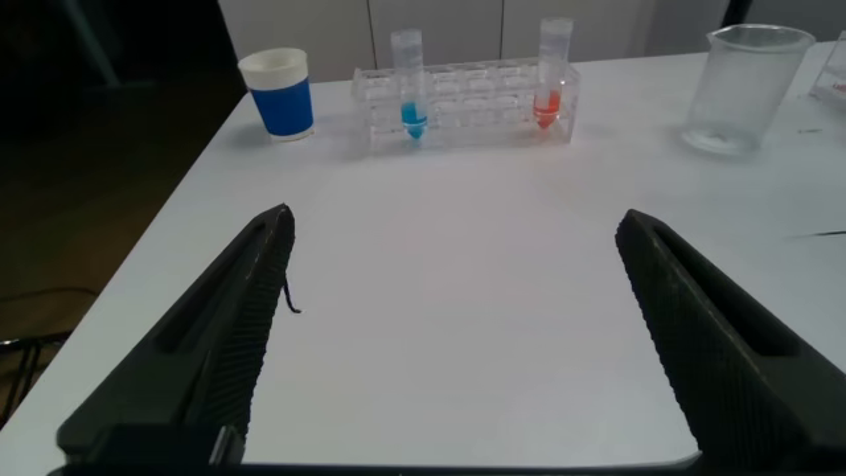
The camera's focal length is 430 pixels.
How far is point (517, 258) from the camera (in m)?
0.35
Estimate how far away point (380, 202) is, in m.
0.41
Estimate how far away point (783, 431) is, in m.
0.06
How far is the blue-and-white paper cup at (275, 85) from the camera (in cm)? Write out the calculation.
Actual size ≈ 10.9 cm
Opposite edges: (271, 49), (281, 139)
Size in pixels = √((281 − 271)² + (139 − 49)²) = 91 px
Depth = focal length × actual size / size in pixels = 430 × 10.9 / 91 = 51.5 cm
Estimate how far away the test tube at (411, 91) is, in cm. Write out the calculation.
Actual size ≈ 10.8 cm
Opposite edges: (405, 31), (416, 137)
Size in pixels = √((416 − 405)² + (137 − 31)²) = 107 px
Depth = focal length × actual size / size in pixels = 430 × 10.8 / 107 = 43.4 cm
